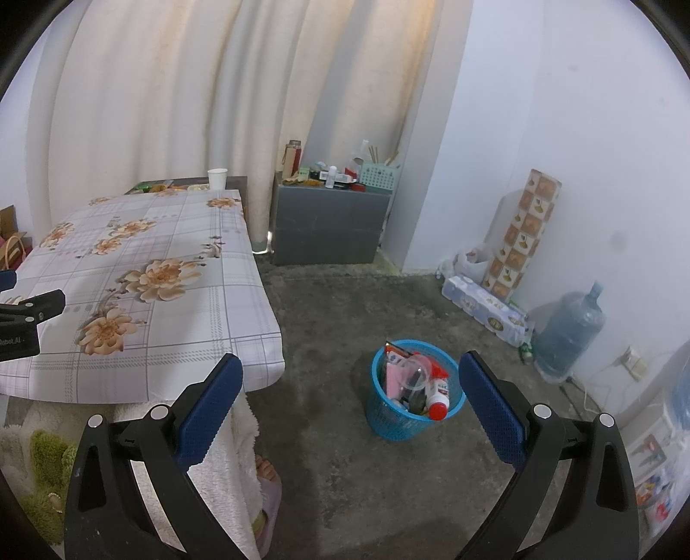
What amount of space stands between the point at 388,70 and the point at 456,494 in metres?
1.795

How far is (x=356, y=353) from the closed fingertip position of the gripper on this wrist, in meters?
0.815

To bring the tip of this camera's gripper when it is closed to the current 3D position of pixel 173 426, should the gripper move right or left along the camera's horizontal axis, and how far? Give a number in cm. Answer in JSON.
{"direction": "left", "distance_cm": 5.4}

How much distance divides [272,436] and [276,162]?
112.0 centimetres

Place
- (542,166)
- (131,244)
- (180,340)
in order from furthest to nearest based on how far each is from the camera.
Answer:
(542,166) > (131,244) > (180,340)

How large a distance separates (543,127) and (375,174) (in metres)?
1.043

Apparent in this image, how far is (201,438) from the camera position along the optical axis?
0.061m

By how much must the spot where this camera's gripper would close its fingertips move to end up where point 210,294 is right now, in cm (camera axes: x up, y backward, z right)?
(1.7, -19.7, -19.9)

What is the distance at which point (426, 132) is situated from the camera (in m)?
1.151

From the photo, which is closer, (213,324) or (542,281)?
(213,324)

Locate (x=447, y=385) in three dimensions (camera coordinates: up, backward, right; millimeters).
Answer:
(-273, -613, 244)

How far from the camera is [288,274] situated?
1226 mm

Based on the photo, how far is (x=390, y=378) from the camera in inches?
23.81

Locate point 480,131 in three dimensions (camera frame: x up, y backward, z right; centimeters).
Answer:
(76.3, -107.7, 65.3)

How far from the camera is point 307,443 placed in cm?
59.7

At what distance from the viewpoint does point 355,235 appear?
1.313m

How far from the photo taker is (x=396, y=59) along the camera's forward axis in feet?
3.364

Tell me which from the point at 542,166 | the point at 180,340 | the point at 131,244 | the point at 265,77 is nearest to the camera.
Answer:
the point at 180,340

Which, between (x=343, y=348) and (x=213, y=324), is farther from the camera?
(x=343, y=348)

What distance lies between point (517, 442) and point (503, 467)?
859 mm

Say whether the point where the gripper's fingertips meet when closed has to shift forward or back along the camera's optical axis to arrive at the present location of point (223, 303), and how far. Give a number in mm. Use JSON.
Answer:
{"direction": "forward", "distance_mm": 191}

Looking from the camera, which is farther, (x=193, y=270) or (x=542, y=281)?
(x=542, y=281)

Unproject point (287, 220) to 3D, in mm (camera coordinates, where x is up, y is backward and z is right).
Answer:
(269, -1153, -297)

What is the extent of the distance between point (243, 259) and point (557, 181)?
1313 millimetres

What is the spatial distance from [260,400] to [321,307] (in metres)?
0.494

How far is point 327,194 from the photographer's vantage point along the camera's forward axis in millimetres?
1137

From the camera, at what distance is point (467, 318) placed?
47.38 inches
